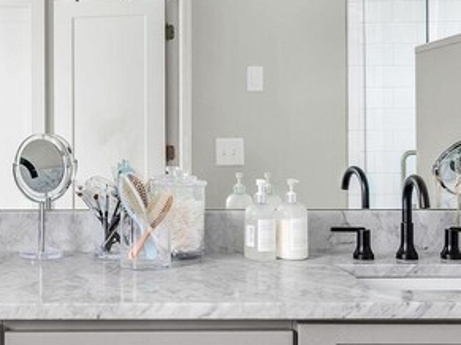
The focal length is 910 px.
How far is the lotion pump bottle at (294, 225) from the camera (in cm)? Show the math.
Endpoints: (292, 178), (292, 261)
Real size ≈ 20.0 cm
Apparent size = 261 − 178 = 83 px
Distance = focal length × real size / apparent size = 910 × 20.0 / 83 = 219.3 cm
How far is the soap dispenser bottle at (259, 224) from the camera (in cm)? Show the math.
Endpoints: (262, 178), (259, 260)
Real size ≈ 19.7 cm
Apparent size = √((262 − 259)² + (260 − 178)²) = 82 px
Distance = focal length × real size / apparent size = 910 × 19.7 / 82 = 218.6 cm
